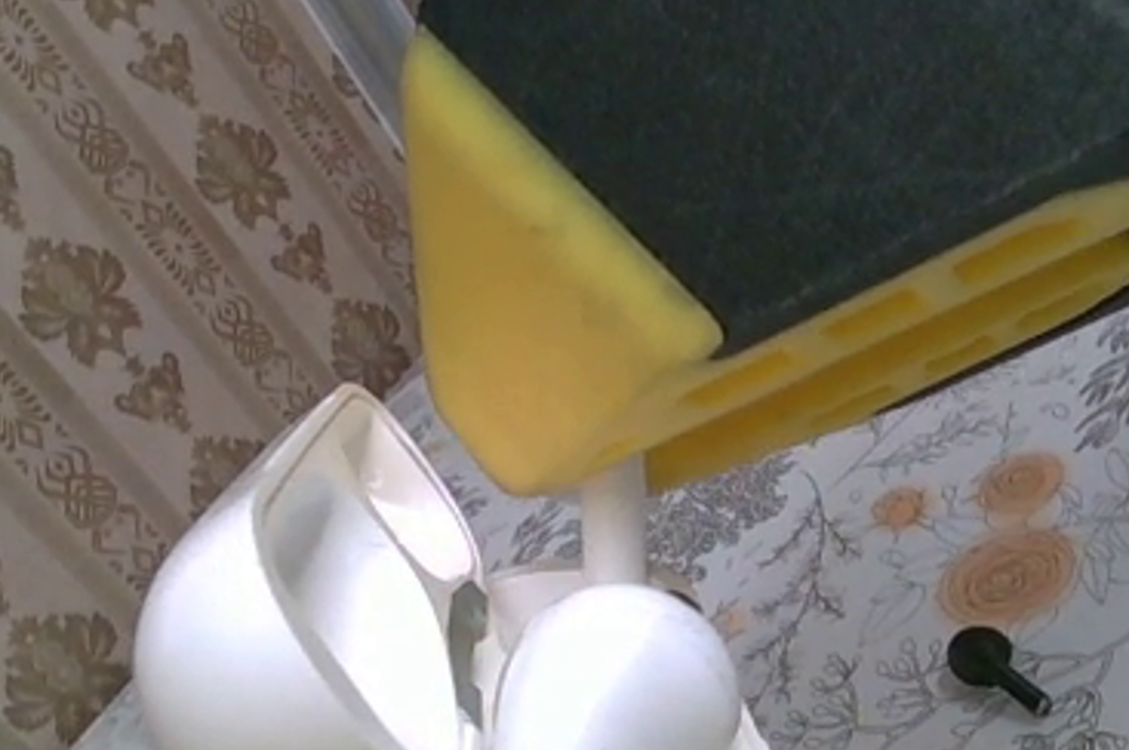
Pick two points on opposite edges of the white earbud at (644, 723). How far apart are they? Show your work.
True span ~ 1.4 cm
Edge pixels: (493, 723), (736, 723)
Apparent span = 736 - 493 = 243 px
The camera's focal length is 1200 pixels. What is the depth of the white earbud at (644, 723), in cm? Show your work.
Depth = focal length * true span / apparent span = 1200 * 1.4 / 243 = 6.9 cm
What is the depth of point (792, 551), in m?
0.40
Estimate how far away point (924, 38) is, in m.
0.07
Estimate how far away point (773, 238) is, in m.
0.08
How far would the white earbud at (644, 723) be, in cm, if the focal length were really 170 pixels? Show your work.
Depth = focal length * true span / apparent span = 170 * 1.4 / 243 = 1.0 cm
